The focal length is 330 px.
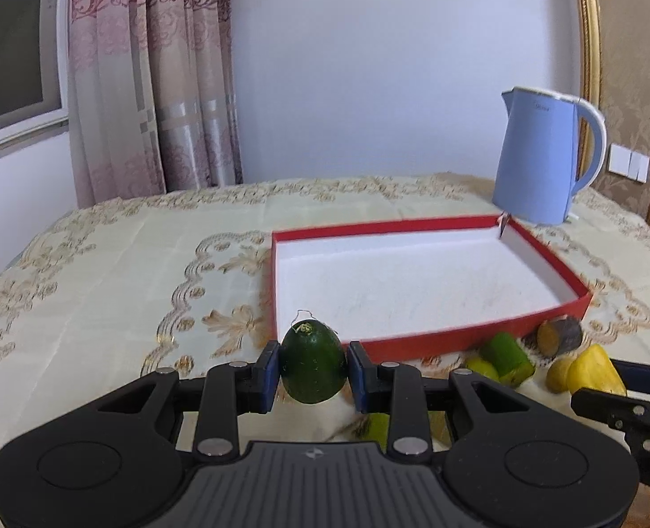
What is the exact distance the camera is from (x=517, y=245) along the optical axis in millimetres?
391

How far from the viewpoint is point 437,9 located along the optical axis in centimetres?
89.8

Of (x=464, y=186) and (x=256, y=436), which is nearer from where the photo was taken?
(x=256, y=436)

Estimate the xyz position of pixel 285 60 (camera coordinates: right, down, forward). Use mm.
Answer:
(-147, -787, 1111)

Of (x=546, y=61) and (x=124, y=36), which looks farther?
(x=546, y=61)

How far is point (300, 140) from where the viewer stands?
4.142 feet

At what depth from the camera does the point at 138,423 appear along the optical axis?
2.44 inches

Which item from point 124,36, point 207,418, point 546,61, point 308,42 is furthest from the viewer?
point 308,42

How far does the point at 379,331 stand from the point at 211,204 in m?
0.41

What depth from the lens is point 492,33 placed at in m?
0.85

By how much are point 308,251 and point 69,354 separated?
0.961 ft

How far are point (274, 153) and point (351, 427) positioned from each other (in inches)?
49.58

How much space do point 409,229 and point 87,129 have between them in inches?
33.27

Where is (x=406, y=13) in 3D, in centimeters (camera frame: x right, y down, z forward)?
(30.5, -91.2, 93.5)

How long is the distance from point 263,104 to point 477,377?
1.34 metres

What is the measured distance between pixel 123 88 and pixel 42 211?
412 mm

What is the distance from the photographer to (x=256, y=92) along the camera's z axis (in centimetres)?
119.5

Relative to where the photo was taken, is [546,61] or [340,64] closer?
[546,61]

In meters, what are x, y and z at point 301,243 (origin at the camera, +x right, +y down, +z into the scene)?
(-0.028, -0.025, 0.392)

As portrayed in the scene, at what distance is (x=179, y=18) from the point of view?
0.69 metres

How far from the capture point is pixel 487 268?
367mm

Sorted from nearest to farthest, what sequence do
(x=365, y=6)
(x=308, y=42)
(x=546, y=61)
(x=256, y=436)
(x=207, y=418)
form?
(x=207, y=418) < (x=256, y=436) < (x=546, y=61) < (x=365, y=6) < (x=308, y=42)

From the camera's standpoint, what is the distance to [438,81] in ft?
3.44
